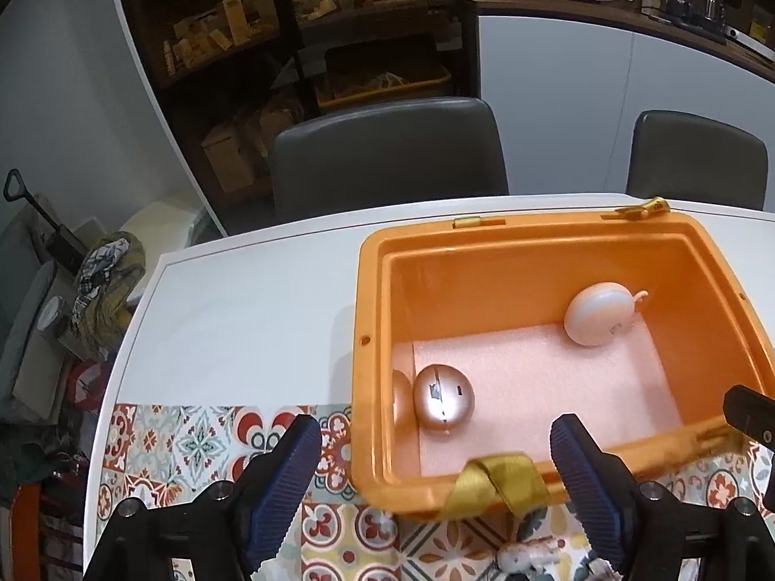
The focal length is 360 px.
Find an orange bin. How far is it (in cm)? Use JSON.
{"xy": [725, 280], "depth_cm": 21.4}
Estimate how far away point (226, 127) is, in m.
0.85
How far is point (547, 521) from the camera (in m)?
0.26
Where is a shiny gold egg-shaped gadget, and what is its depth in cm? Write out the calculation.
Location: (443, 403)
Endpoints: (444, 364), (444, 432)
Size in the image = 432 − 364 = 68 px
Physical size ≈ 5.9 cm
Distance from the camera = focal length × physical size ÷ size in the image = 360 × 5.9 ÷ 68 = 31.2 cm
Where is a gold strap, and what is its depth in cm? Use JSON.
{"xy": [498, 483], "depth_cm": 15.1}
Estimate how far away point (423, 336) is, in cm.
35.1
